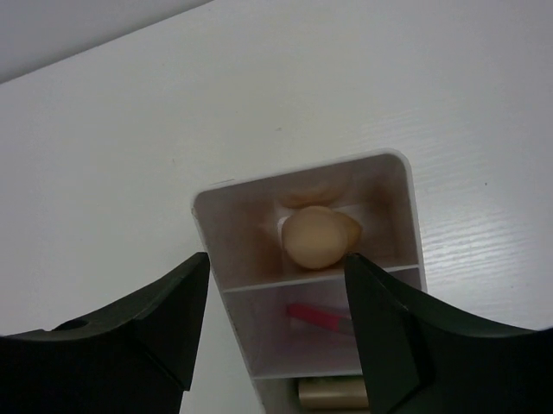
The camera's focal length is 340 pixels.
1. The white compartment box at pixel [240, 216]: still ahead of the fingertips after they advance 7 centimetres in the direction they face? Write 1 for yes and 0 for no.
0
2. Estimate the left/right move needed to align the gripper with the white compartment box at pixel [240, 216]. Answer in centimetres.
left 2.1 centimetres
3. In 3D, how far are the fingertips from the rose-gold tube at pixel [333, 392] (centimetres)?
about 12.6 centimetres
